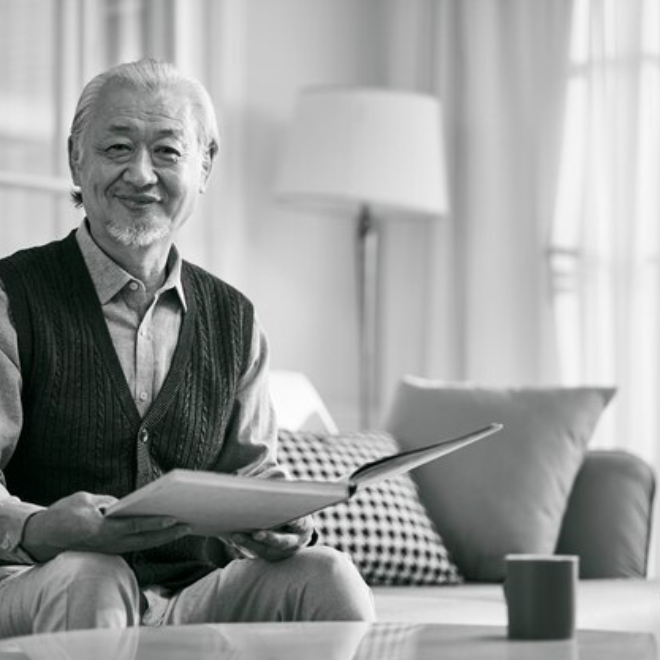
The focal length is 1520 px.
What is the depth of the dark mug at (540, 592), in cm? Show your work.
Endpoints: (540, 554), (540, 640)
True span ≈ 8.9 cm
Span in the image = 640 − 554 = 86 px
Depth = focal length × true span / span in the image = 1520 × 8.9 / 86 = 157.3 cm
